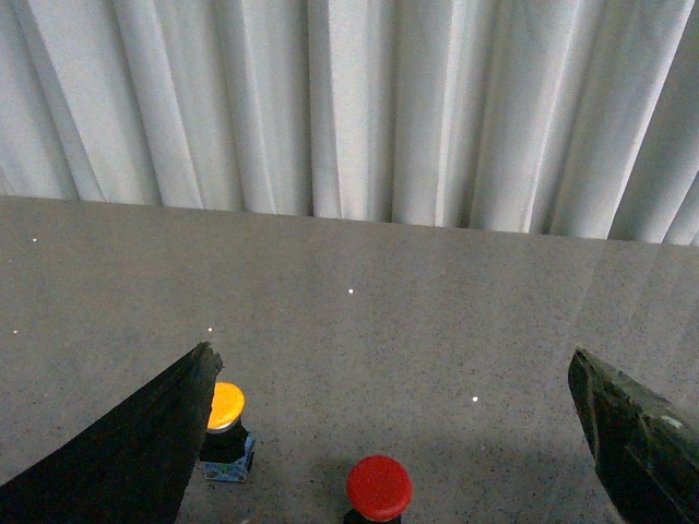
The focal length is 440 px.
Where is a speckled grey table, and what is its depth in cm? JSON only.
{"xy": [437, 317], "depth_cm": 50.9}
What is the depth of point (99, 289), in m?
0.564
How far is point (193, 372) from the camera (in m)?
0.087
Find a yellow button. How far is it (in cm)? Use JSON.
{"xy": [226, 407], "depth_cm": 30.2}
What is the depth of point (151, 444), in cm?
7.4
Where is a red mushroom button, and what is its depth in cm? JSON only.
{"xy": [379, 485], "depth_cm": 25.9}
